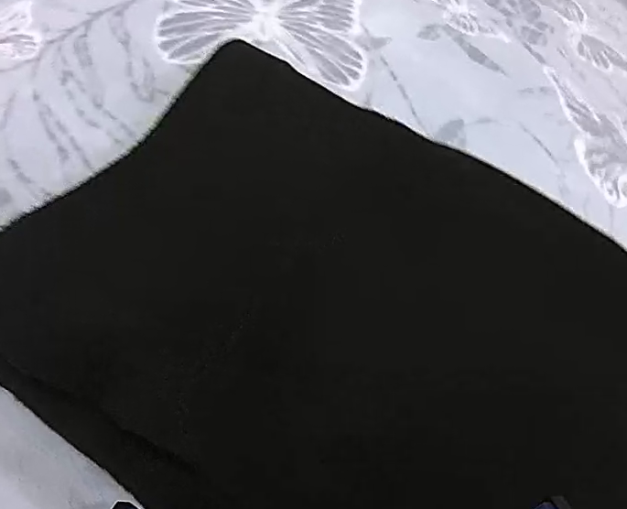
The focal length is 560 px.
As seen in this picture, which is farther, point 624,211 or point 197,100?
point 624,211

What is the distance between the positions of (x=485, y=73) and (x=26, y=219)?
0.935ft

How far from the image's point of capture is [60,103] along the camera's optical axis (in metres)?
0.218

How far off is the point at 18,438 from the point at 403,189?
0.153m

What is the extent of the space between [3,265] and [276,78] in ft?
0.421

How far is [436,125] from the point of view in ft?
0.925

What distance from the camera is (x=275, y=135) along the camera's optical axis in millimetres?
203

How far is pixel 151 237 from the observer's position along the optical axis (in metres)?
0.164

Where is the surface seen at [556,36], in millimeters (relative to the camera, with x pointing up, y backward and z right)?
(194, -428, 199)

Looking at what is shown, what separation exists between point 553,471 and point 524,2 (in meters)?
0.426

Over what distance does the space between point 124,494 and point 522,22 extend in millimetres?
436

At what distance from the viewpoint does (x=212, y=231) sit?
0.570 feet

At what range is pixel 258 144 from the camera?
0.199m

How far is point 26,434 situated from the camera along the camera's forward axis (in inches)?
5.61

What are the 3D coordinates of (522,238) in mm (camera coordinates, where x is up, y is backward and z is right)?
(8, -210, 80)

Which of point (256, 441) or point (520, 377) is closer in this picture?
point (256, 441)

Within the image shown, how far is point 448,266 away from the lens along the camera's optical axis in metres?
0.193

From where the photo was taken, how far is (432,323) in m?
0.180

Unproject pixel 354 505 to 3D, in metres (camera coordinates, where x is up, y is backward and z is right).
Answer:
(-0.068, -0.142, 0.011)

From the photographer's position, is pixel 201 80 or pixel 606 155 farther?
pixel 606 155

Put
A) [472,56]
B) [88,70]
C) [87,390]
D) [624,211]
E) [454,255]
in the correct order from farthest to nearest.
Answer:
[472,56]
[624,211]
[88,70]
[454,255]
[87,390]

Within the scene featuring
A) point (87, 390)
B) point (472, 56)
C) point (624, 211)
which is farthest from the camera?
point (472, 56)

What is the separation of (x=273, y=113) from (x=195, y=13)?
0.382 feet
